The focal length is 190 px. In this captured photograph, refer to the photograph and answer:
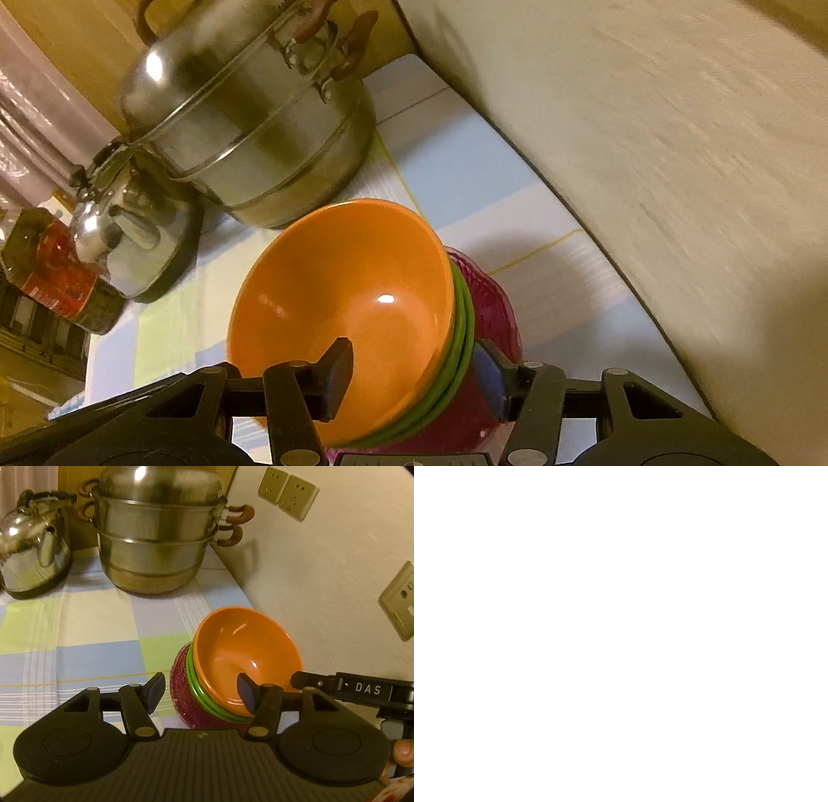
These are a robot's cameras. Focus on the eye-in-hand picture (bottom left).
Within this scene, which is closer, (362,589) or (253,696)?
(253,696)

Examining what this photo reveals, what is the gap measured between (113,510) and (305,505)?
0.370 m

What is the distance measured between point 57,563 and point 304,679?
1.703 ft

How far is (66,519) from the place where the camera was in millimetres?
327

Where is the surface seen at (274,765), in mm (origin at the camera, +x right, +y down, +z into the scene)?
(21, 39, 43)

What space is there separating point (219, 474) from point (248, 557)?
0.293m

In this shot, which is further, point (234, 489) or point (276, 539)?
point (234, 489)

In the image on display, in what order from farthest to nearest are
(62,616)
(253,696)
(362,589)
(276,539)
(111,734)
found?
1. (276,539)
2. (62,616)
3. (362,589)
4. (253,696)
5. (111,734)

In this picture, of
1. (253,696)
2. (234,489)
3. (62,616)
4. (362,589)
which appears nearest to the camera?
(253,696)

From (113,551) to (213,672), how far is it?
0.948ft

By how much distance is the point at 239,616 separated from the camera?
10.35 inches

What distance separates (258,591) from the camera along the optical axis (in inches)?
19.21

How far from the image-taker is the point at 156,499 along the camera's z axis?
0.258 meters

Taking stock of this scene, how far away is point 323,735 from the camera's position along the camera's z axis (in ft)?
0.166

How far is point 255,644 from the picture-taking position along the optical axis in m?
0.279

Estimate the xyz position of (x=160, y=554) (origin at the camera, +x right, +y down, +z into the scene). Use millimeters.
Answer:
(-76, -139, 335)

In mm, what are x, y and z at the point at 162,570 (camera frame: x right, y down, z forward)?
(-76, -117, 366)

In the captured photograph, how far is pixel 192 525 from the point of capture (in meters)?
0.314

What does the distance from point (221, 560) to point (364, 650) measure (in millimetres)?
488

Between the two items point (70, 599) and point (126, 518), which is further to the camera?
point (70, 599)

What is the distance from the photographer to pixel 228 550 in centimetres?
57.7

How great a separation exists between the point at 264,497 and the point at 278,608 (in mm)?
292

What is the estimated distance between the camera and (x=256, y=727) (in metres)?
0.062
